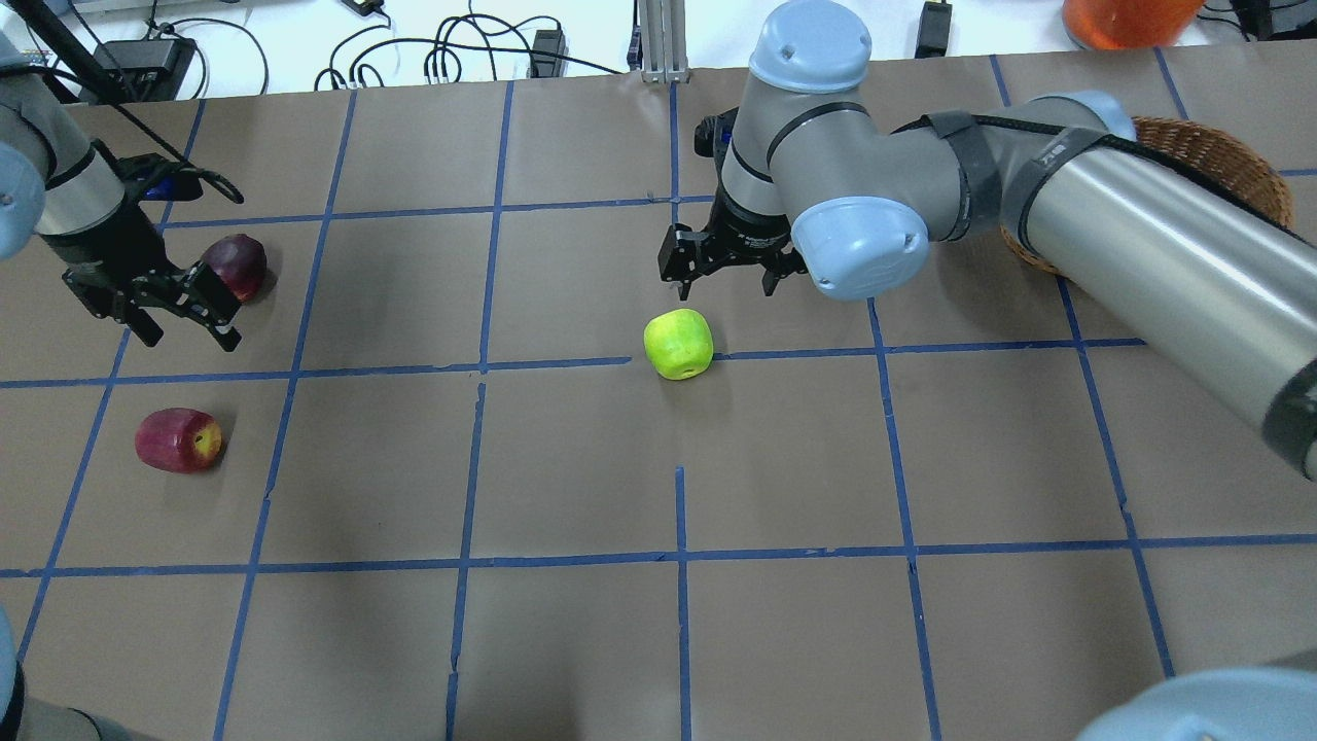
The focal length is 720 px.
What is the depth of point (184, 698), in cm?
75.0
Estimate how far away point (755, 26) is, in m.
1.218
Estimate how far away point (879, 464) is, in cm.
81.7
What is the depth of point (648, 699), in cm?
72.5
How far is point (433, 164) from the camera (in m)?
1.036
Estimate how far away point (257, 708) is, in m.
0.744
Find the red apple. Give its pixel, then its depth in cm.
(175, 439), 80.0 cm
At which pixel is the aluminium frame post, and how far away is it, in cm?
(662, 23), 97.5 cm
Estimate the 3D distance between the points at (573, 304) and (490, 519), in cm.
28.8
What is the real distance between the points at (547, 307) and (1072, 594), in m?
0.677
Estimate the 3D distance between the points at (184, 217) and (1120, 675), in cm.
128.3
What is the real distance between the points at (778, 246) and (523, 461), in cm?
39.6
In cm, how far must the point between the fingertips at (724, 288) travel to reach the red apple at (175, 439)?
63.1
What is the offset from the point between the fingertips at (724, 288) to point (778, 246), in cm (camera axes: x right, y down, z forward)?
3.7, -2.3, -12.3
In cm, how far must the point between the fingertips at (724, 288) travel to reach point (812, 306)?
18.8
